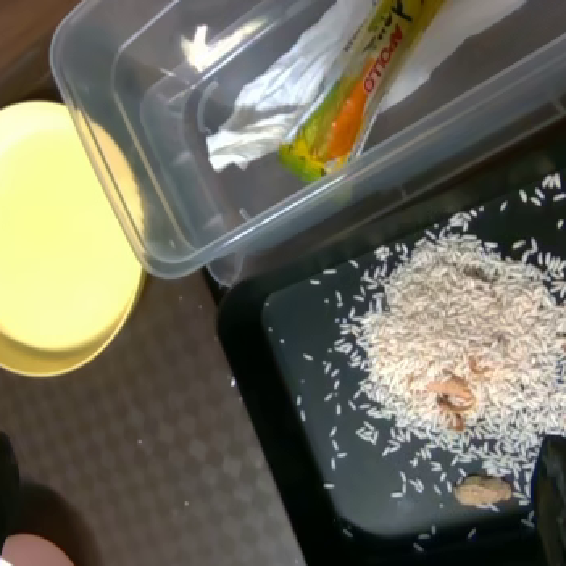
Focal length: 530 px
| fingers to the black tray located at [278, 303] forward along the approach axis | 0.207 m. |
| the glossy yellow plate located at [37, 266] camera depth | 0.373 m. |
| lateral correction for the glossy yellow plate | Left. |
| lateral gap from the jaws to the black tray | Right 0.005 m. |
